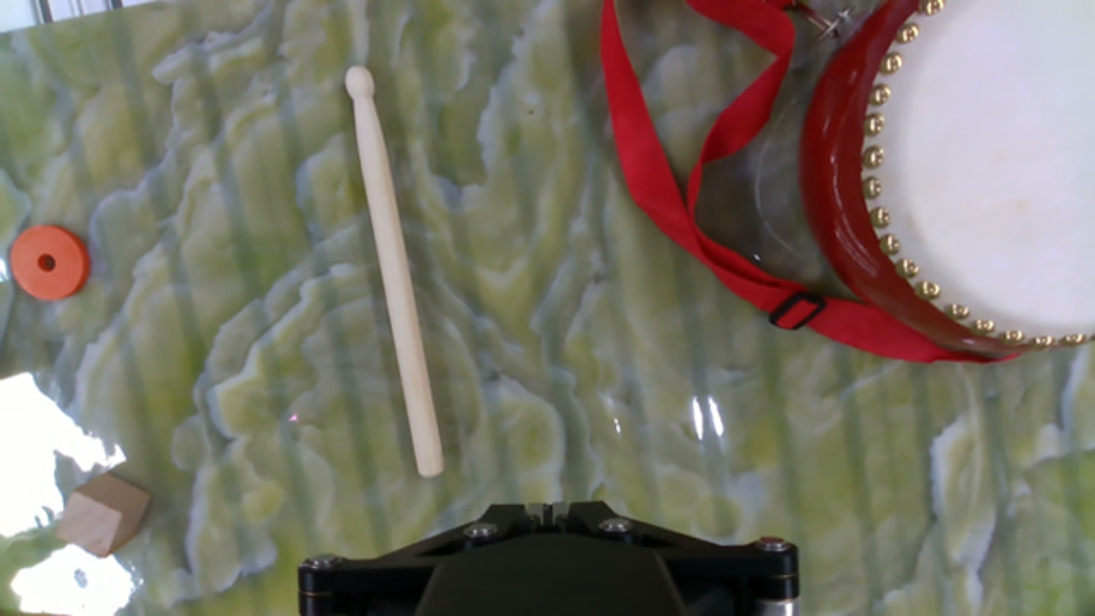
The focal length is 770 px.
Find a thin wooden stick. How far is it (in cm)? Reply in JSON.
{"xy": [392, 272], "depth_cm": 42.4}
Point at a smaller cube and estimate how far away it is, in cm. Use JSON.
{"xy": [106, 510], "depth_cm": 42.5}
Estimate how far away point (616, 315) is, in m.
0.439
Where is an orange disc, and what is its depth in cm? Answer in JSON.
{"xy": [48, 262], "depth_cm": 43.6}
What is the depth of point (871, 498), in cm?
45.1
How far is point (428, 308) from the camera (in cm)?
44.1
